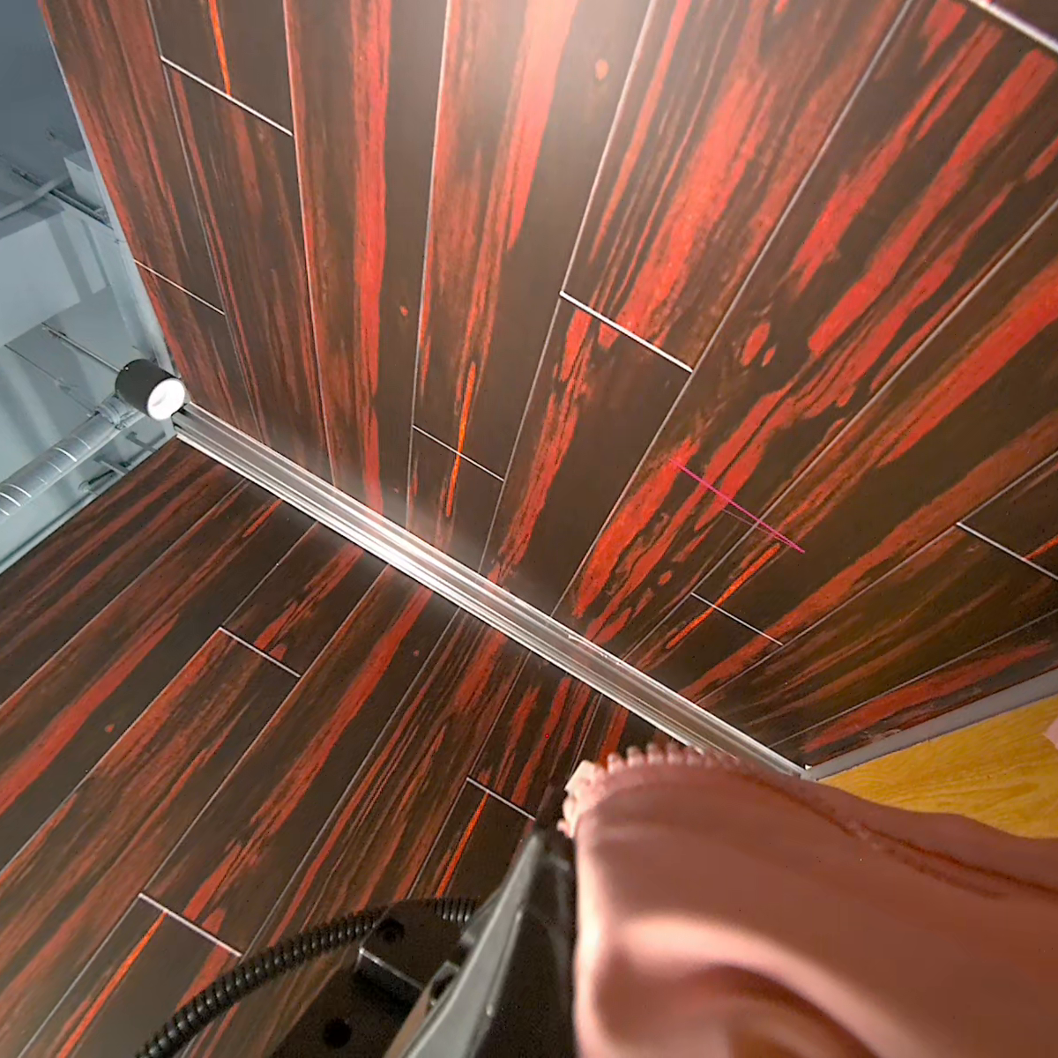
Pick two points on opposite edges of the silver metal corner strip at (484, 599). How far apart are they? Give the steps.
Actual span ≈ 89.2 cm
Opposite edges: (177, 415), (752, 761)
Span in pixels = √((752 - 177)² + (761 - 415)²) = 671 px
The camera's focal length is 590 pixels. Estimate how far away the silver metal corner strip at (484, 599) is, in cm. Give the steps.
Depth = focal length · actual span / span in pixels = 590 · 89.2 / 671 = 78.4 cm
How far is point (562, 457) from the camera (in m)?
0.564
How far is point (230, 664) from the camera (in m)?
0.686
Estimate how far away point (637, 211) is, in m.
0.377
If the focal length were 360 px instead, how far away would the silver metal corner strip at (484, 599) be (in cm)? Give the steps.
Depth = focal length · actual span / span in pixels = 360 · 89.2 / 671 = 47.9 cm
